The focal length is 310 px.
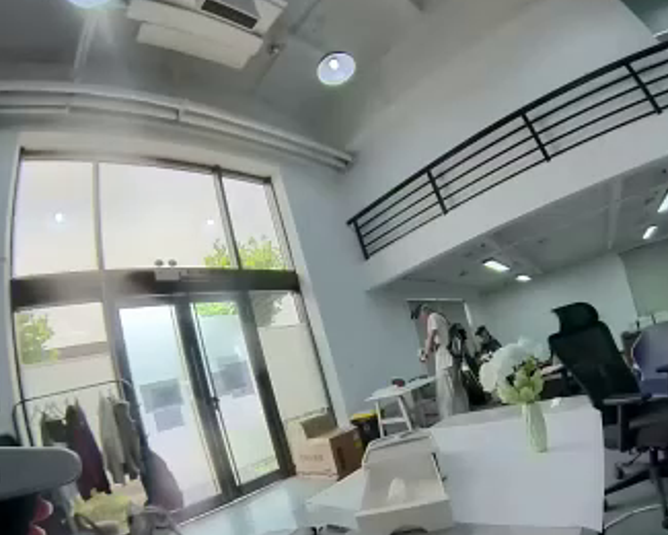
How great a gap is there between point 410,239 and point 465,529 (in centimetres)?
440.2

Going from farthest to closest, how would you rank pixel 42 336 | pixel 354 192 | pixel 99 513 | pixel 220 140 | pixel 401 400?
1. pixel 354 192
2. pixel 220 140
3. pixel 401 400
4. pixel 42 336
5. pixel 99 513

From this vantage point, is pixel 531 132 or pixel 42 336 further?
pixel 531 132

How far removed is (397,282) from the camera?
224.54 inches

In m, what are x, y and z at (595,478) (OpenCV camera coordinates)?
(0.517, 0.356, 0.400)

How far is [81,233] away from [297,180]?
3.13 m

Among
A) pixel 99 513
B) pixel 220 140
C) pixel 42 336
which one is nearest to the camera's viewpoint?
pixel 99 513

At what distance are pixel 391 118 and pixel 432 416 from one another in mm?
4641

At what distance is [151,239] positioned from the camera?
3358mm

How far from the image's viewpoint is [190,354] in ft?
9.97

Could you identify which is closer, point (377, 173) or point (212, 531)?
point (212, 531)

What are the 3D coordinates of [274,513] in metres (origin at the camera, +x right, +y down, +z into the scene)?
(-0.534, 2.122, 2.122)

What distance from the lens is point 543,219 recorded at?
4.08 m

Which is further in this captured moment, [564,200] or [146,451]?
[564,200]

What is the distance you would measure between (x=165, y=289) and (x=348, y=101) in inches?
173.55

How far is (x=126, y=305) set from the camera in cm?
284.3

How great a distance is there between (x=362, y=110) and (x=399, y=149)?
42.10 inches

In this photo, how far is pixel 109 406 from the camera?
193.0cm

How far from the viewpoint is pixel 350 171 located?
5639 mm

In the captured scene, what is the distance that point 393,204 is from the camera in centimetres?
485.8

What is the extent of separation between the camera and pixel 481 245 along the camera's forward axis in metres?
4.73

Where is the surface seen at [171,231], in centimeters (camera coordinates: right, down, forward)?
(-191.1, -50.9, 357.7)

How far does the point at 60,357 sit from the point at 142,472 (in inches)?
54.27
